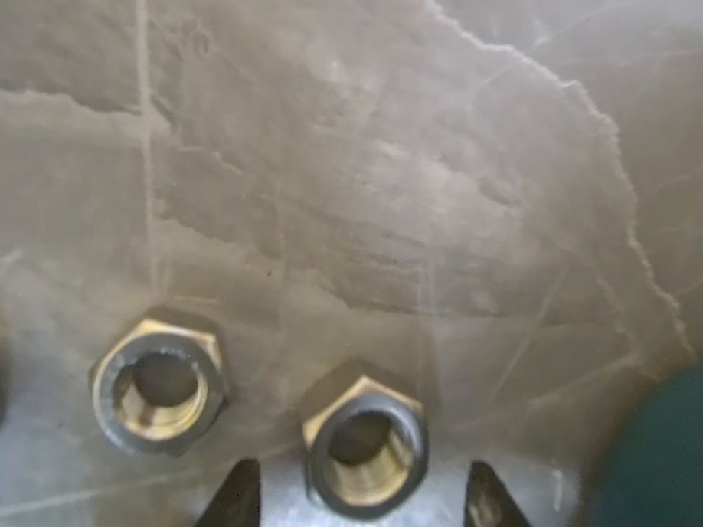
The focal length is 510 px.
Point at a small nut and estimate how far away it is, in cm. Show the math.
Location: (363, 426)
Opposite edges: (305, 445), (427, 433)
Apparent size = sqrt((427 - 305)**2 + (445 - 433)**2) = 123 px
Actual size ~ 2.4 cm
Depth = focal length * actual size / apparent size = 510 * 2.4 / 123 = 10.0 cm
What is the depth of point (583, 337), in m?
0.118
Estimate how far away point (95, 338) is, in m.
0.095
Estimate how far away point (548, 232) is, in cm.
11.4
